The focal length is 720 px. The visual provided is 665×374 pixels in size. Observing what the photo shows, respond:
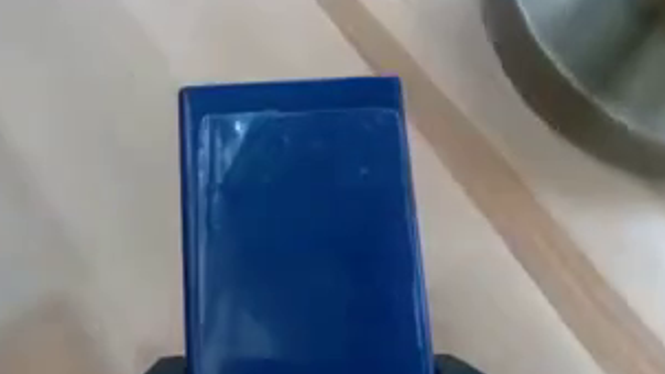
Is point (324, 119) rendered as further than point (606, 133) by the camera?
No

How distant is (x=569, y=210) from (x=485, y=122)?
0.031m

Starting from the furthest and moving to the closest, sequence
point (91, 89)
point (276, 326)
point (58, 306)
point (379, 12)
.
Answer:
point (379, 12) → point (91, 89) → point (58, 306) → point (276, 326)

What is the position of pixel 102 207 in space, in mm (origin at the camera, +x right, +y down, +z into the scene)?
(-54, 5, 163)

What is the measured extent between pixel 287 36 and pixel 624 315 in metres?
0.110

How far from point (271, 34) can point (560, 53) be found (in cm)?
7.3

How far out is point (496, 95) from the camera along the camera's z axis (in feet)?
0.654

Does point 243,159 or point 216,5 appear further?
point 216,5

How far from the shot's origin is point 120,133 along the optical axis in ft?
0.565

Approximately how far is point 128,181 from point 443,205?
0.077m

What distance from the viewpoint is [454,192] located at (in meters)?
0.185

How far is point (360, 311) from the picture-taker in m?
0.097

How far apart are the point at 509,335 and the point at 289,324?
9.1cm

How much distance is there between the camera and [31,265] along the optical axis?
6.07 inches

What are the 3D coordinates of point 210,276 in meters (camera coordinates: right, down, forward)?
(-0.017, 0.012, 0.098)

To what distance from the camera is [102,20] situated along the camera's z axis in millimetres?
184

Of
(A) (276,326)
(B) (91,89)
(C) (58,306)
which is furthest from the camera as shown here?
(B) (91,89)

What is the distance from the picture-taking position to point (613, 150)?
0.637 ft

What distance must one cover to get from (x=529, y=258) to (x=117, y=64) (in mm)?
113

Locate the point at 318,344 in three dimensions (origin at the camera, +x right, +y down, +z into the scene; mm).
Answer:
(-2, 21, 95)

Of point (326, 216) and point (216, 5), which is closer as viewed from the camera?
point (326, 216)

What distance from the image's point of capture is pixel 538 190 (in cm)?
19.0

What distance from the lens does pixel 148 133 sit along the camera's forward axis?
0.570ft
